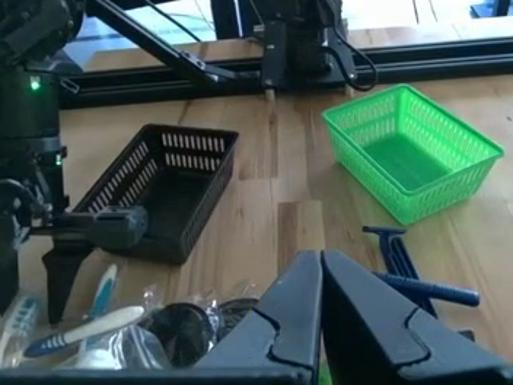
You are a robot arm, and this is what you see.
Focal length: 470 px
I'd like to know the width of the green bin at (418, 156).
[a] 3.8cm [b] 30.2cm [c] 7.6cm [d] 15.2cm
d
